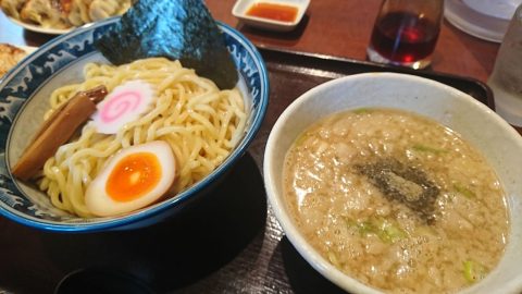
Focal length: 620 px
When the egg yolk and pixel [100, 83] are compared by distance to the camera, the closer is the egg yolk.
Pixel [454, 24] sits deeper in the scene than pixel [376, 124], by 16.9 cm.
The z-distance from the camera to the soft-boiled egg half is 35.0 cm.
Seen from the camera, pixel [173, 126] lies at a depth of 38.5 cm.
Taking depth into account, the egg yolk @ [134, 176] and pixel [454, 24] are 31.0 cm apart.
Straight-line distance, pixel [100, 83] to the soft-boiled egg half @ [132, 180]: 9.6 cm.
